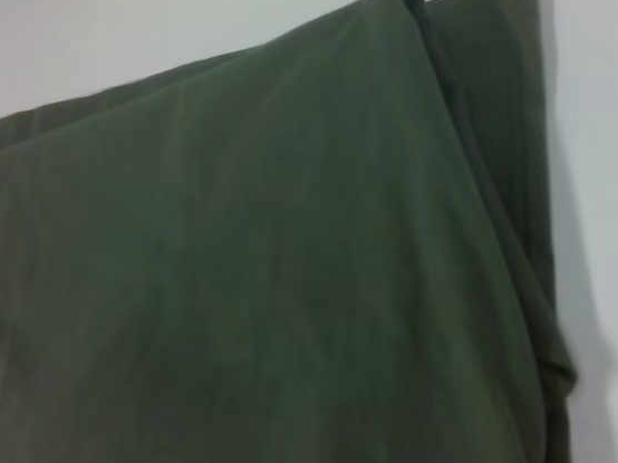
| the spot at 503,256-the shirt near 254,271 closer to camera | the spot at 503,256 |
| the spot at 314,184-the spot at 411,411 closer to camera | the spot at 411,411 |
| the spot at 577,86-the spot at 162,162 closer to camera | the spot at 577,86 |
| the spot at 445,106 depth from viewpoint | 9.9 inches |
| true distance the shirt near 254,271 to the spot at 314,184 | 1.7 inches |
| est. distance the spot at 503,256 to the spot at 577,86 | 3.0 inches |
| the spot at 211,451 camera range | 9.5 inches |
